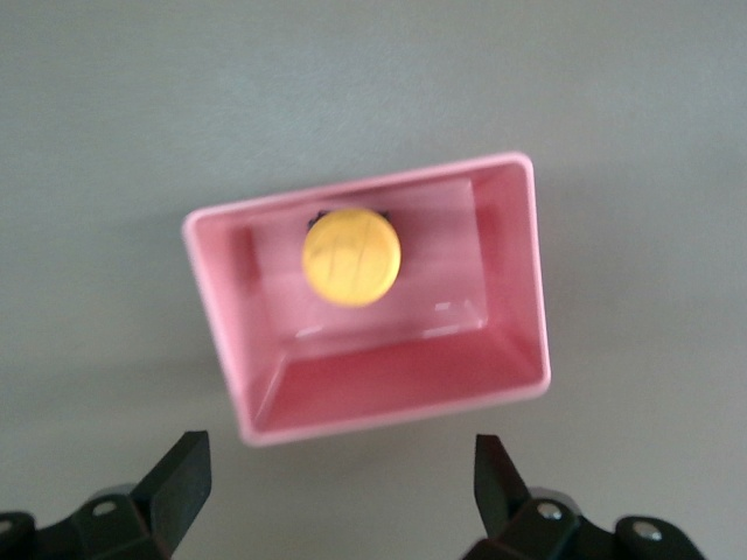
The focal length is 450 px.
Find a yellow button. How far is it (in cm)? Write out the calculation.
Location: (353, 258)
Endpoints: (301, 257), (400, 257)
Apparent size = 400 − 301 = 99 px
Physical size ≈ 3.9 cm
Distance = focal length × physical size / apparent size = 450 × 3.9 / 99 = 17.7 cm
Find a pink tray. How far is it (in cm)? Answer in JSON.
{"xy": [519, 293], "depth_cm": 22.2}
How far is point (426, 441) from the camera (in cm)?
29.0
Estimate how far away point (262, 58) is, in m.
0.232
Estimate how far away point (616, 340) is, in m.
0.281
